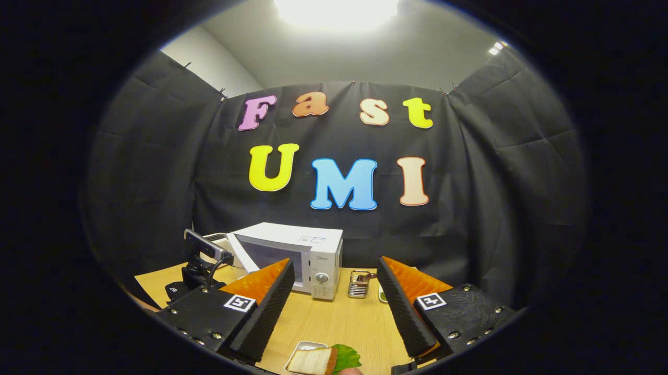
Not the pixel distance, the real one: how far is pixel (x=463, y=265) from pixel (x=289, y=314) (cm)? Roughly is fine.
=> 91 cm.
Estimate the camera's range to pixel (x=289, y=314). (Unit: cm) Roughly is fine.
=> 36 cm.
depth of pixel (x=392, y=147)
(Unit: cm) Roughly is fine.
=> 88 cm.
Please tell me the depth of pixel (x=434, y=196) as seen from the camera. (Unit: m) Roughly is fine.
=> 0.82 m.
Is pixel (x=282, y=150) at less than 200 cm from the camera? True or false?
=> True.
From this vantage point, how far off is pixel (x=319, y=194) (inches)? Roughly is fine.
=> 35 in.
